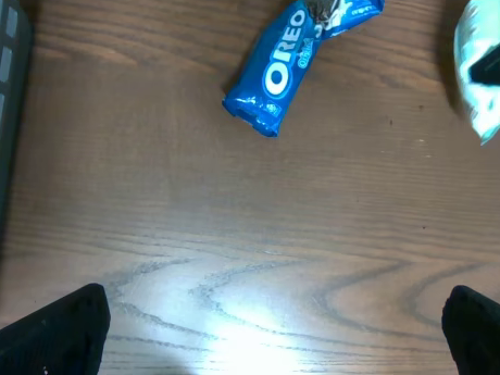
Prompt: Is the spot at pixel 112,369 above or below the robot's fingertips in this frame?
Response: In the frame, the spot at pixel 112,369 is below the robot's fingertips.

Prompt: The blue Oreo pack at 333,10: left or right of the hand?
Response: Right for the blue Oreo pack at 333,10.

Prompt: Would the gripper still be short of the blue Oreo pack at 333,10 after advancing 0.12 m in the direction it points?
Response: Yep

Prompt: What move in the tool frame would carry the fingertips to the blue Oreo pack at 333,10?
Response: You'd move 0.053 m to the right, 0.070 m up and 0.281 m forward.

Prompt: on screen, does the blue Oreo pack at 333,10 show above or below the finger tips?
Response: In the 2D image, the blue Oreo pack at 333,10 is above the finger tips.

